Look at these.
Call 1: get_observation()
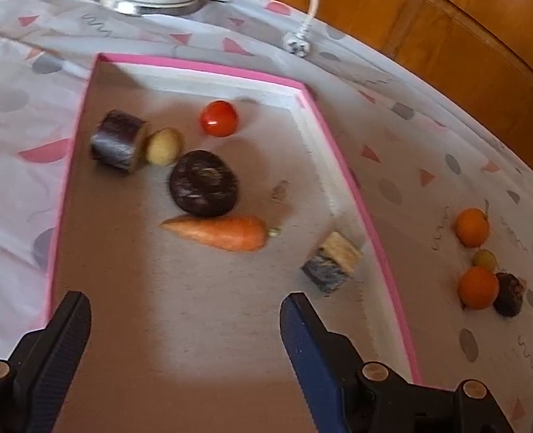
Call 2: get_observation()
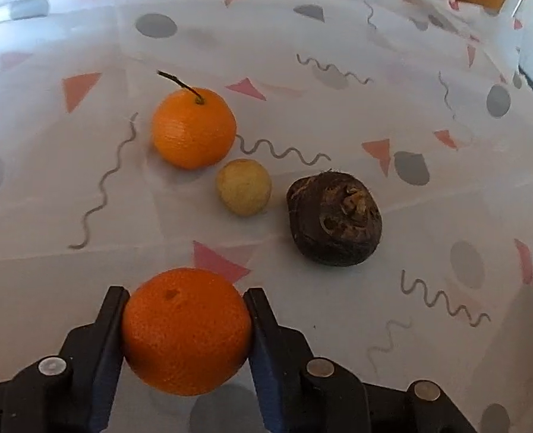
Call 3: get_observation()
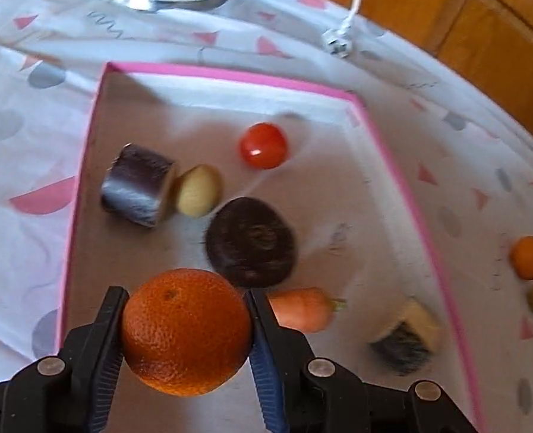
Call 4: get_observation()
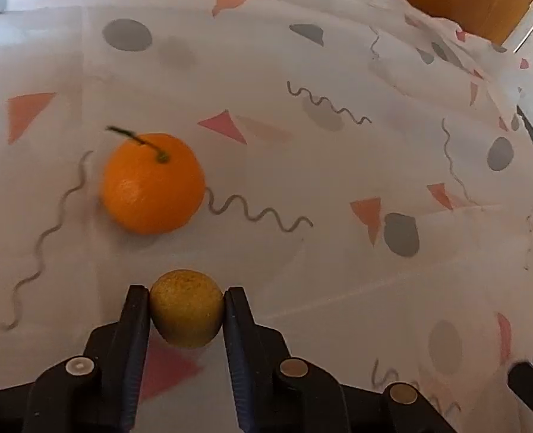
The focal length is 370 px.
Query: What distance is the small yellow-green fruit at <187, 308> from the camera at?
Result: about 10.3 cm
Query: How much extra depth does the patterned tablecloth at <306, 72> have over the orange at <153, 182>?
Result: about 12.0 cm
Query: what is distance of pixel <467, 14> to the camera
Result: about 44.0 cm
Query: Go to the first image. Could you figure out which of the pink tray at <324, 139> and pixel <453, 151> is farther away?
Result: pixel <453, 151>
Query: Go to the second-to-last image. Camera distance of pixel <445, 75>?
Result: about 43.1 cm
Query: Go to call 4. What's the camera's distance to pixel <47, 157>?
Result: about 13.7 cm
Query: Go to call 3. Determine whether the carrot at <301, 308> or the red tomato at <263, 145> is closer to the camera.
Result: the carrot
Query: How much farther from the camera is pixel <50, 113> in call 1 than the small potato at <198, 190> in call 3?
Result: 6.1 cm
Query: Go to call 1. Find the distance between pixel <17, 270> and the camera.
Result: about 15.5 cm
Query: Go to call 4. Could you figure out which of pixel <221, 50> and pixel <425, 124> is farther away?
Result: pixel <425, 124>
